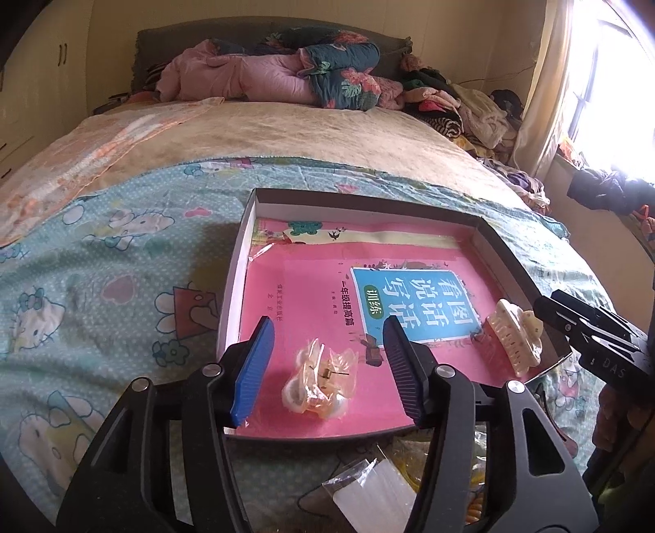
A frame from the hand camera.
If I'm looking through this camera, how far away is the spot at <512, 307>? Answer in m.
0.195 m

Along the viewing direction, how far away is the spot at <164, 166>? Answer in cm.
33.3 cm

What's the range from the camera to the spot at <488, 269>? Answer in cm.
27.8 cm

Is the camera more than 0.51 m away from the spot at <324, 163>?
No

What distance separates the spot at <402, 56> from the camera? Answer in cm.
141.3 cm

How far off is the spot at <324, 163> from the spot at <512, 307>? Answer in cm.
34.8 cm

